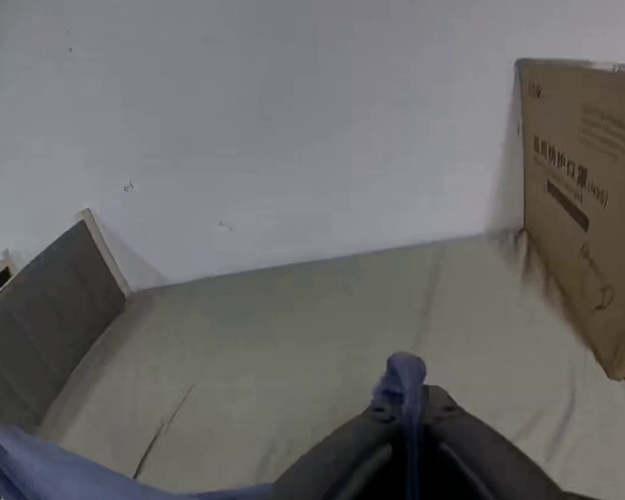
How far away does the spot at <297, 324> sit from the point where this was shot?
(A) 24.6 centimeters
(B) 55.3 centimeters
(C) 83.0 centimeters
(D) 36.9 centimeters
(C) 83.0 centimeters
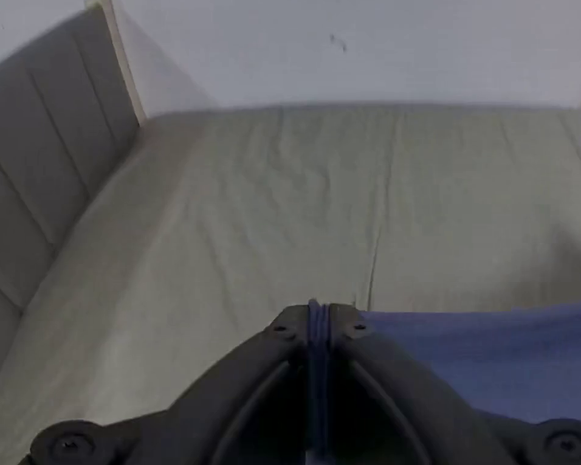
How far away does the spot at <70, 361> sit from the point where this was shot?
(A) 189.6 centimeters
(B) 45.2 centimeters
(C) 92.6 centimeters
(B) 45.2 centimeters
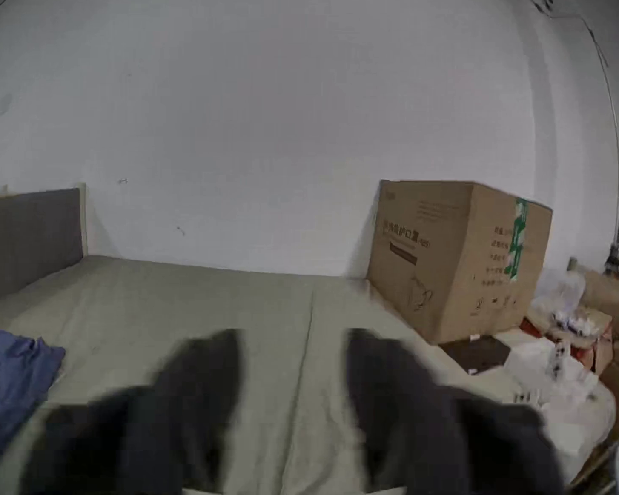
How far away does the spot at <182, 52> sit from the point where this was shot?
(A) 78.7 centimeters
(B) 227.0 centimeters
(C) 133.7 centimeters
(A) 78.7 centimeters
